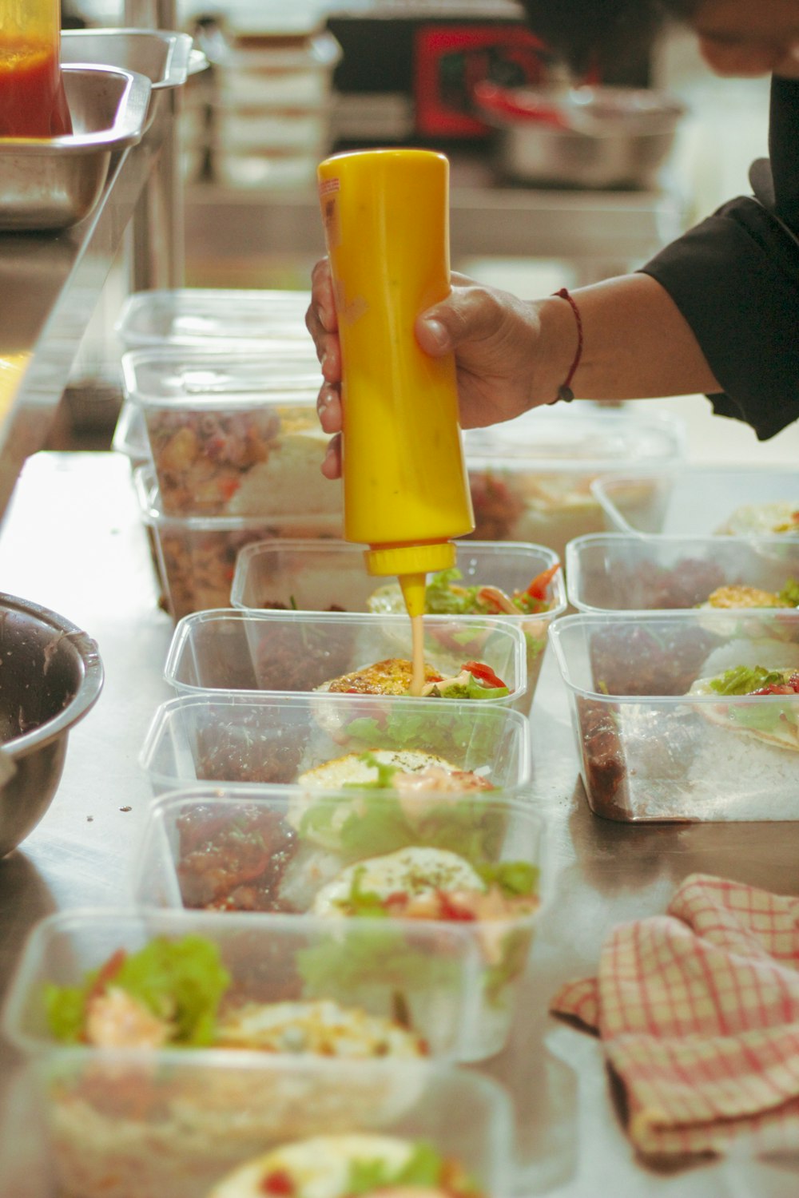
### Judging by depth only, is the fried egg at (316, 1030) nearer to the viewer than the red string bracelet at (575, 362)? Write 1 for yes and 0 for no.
1

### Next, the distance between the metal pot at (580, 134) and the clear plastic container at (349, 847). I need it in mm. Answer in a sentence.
Taking depth into account, the metal pot at (580, 134) and the clear plastic container at (349, 847) are 1317 mm apart.

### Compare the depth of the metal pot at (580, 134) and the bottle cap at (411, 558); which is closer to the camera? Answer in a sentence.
The nearer to the camera, of the metal pot at (580, 134) and the bottle cap at (411, 558), is the bottle cap.

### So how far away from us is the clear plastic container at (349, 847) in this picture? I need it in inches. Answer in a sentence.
The z-distance from the camera to the clear plastic container at (349, 847) is 31.8 in.

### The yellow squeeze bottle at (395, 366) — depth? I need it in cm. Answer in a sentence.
The range from the camera to the yellow squeeze bottle at (395, 366) is 87.1 cm.

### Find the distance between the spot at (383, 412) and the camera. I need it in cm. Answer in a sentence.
The z-distance from the camera to the spot at (383, 412) is 87.2 cm.

